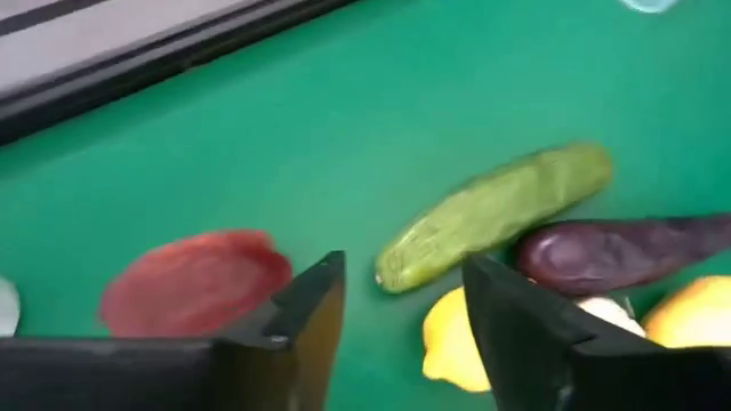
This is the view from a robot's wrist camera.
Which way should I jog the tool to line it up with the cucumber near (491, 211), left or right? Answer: right
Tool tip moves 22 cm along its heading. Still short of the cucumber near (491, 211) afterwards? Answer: No.
